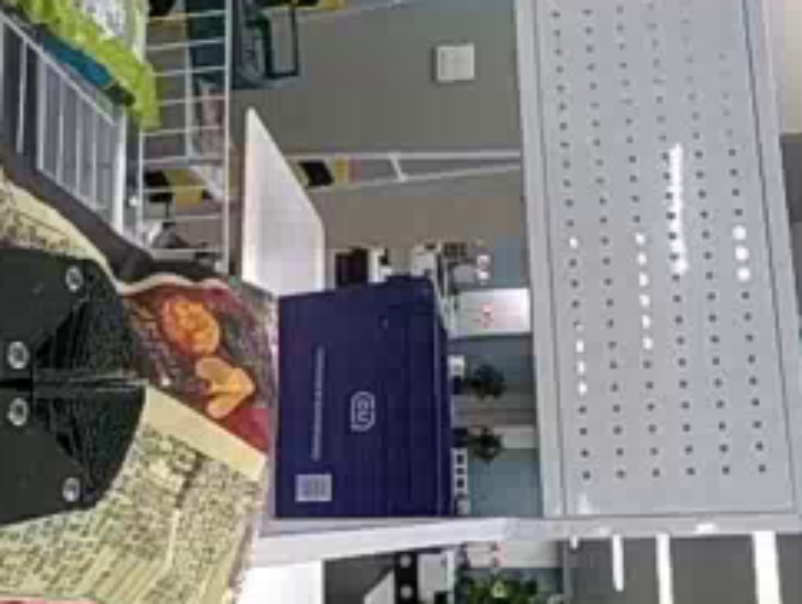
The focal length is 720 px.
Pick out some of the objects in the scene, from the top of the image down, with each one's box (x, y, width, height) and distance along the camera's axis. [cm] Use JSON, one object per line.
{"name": "dark blue box", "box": [275, 275, 179, 243], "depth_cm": 141.5}
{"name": "green potted plant", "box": [467, 428, 37, 33], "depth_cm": 1333.8}

